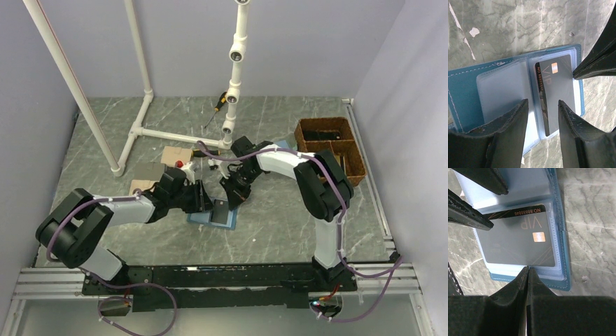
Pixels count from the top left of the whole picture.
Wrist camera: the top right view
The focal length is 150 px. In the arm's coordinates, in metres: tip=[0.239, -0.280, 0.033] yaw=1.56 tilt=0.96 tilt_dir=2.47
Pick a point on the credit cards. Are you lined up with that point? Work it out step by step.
Credit cards: at (560, 87)
Where the gripper would land if lowered vertically: (533, 99)
Gap right in the image ≈ 0.036 m
Gap up in the image ≈ 0.008 m
Image right, in the arm's axes = (cos(yaw), sin(yaw)) = (cos(1.56), sin(1.56)) = (0.011, 1.000)
Image up, in the arm's axes = (-sin(yaw), cos(yaw)) = (-1.000, 0.011)
Move = gap right × image right + gap up × image up = 0.036 × (0.011, 1.000) + 0.008 × (-1.000, 0.011) = (-0.008, 0.036) m
Goal = tip + move = (0.239, -0.280) + (-0.008, 0.036) = (0.231, -0.244) m
Length of the move = √((-0.008)² + 0.036²) = 0.037 m
Lined up (within 0.02 m)? 0.037 ≥ 0.02, so no
